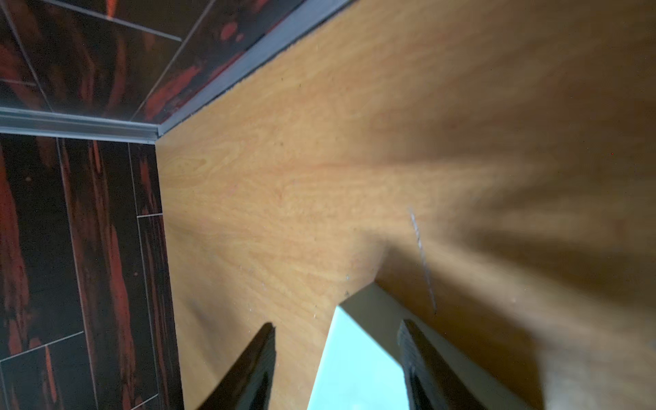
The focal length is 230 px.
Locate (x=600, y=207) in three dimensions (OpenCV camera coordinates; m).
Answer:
(0.097, 0.001, 0.081)

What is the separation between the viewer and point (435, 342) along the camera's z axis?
11.9cm

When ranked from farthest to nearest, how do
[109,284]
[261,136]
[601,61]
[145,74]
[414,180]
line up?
[109,284], [145,74], [261,136], [414,180], [601,61]

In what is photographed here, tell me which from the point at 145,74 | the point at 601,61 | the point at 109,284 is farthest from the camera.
the point at 109,284

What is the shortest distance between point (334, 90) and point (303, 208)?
0.291 feet

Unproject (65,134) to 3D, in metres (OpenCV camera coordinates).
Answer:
(-0.551, -0.134, 0.478)

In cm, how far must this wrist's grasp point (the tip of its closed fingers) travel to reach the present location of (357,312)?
2.9

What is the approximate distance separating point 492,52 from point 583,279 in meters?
0.092

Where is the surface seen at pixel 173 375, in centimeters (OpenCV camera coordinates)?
(-44.5, 45.5, 65.4)

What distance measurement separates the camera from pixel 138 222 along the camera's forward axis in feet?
1.936

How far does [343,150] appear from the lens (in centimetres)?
16.0

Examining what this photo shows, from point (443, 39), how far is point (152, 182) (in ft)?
2.350

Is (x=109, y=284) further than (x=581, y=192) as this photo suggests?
Yes

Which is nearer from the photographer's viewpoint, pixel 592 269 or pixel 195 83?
pixel 592 269

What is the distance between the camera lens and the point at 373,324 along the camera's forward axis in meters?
0.116

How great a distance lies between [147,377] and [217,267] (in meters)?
0.546

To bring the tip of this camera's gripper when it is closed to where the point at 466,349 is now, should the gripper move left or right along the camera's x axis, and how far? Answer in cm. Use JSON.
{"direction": "right", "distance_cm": 6.4}

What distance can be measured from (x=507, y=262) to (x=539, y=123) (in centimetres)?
5.5

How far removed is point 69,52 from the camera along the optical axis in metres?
0.241

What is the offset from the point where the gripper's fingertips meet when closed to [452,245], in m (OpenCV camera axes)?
(0.057, -0.032, 0.021)

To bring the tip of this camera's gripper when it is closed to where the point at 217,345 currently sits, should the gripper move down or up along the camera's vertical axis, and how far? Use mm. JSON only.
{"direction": "down", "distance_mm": 158}

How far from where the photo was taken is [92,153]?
0.527 m

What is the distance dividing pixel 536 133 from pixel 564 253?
0.148 ft

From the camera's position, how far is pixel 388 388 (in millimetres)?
102

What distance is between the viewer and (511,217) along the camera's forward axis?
3.88 inches

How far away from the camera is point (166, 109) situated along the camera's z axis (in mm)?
434

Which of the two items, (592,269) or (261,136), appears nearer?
(592,269)
